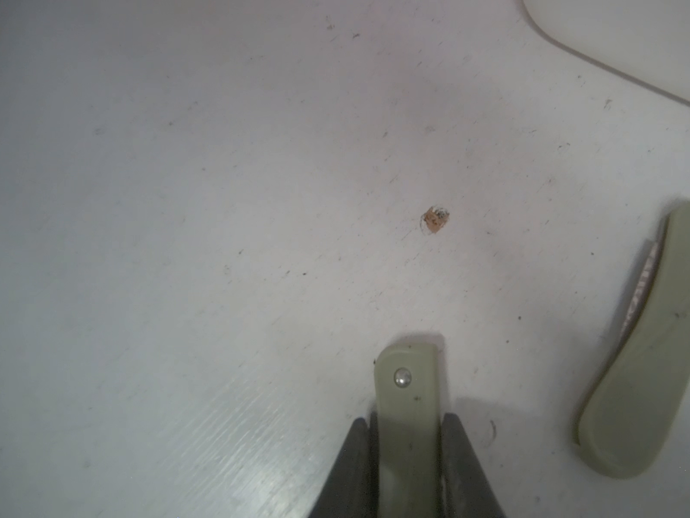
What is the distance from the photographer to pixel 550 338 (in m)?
0.10

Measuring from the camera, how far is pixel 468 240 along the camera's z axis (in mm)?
111

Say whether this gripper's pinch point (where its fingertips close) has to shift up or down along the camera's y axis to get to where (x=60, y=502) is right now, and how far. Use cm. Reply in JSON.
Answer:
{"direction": "down", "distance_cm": 2.1}

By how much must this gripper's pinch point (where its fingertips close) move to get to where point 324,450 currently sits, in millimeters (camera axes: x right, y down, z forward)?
(-22, 6, 3)

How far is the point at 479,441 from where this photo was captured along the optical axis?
0.289 feet

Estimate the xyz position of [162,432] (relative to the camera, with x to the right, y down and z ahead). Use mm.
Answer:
(-62, 56, 105)

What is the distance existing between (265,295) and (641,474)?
13.6cm

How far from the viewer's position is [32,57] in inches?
6.90

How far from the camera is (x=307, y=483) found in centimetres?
9.4

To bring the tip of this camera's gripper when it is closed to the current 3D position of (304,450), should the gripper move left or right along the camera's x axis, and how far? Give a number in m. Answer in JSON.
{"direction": "left", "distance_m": 0.029}

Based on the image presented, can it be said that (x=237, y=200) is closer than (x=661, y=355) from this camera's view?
No

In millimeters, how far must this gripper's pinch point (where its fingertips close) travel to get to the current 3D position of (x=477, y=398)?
31

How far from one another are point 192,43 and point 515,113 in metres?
0.17

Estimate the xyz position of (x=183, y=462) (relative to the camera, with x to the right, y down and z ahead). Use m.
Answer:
(-0.053, 0.063, 0.102)

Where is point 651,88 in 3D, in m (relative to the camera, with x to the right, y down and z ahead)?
(0.139, -0.072, 0.118)

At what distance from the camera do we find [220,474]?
99mm

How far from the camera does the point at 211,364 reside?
0.11 metres

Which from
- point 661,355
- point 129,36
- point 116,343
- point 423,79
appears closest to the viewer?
point 661,355

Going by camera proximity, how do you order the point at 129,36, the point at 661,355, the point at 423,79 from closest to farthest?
the point at 661,355
the point at 423,79
the point at 129,36

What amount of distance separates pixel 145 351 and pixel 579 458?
0.15 meters

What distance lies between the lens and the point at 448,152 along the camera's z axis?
0.12m

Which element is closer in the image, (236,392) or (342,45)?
(236,392)

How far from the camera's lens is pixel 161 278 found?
12.3 centimetres

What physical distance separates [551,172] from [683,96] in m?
0.07

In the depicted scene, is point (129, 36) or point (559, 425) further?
point (129, 36)

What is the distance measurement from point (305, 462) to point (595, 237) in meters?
0.13

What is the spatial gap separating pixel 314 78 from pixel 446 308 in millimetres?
121
